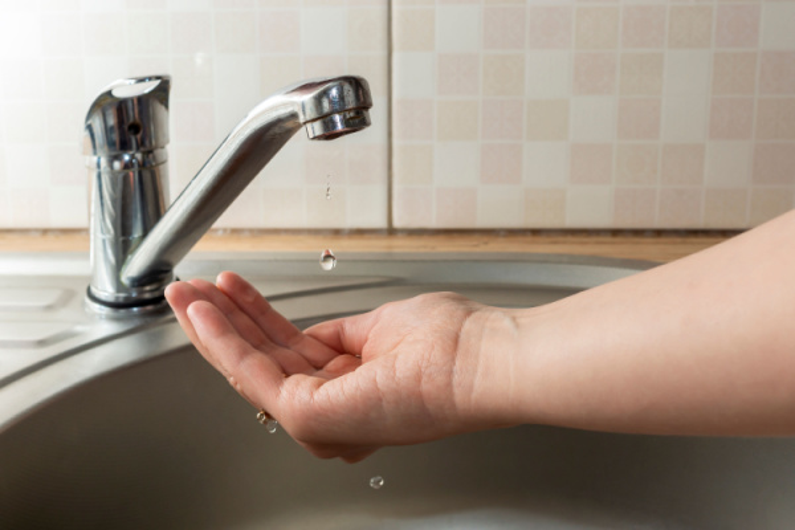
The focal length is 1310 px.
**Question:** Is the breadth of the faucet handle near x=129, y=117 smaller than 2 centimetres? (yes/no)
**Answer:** No

